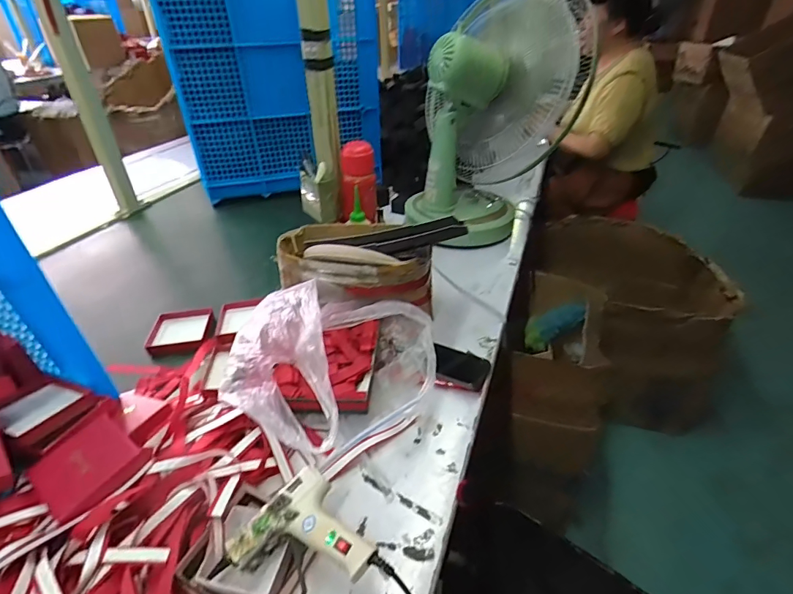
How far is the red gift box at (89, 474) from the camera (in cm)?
47.0
